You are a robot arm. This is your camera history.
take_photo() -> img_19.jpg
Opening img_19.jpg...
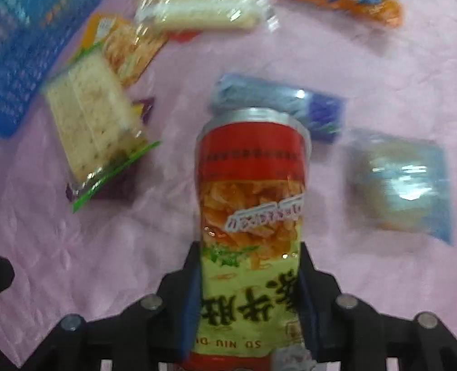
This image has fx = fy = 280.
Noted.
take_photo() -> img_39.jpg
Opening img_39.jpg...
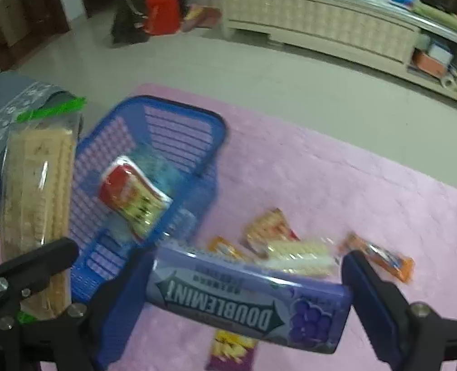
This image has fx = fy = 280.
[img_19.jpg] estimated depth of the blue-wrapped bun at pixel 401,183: 13.4 centimetres.
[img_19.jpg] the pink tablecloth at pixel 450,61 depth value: 15.8 centimetres.
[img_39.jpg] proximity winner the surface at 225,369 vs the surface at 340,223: The surface at 225,369.
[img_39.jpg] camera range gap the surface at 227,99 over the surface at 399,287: 91.4 centimetres.
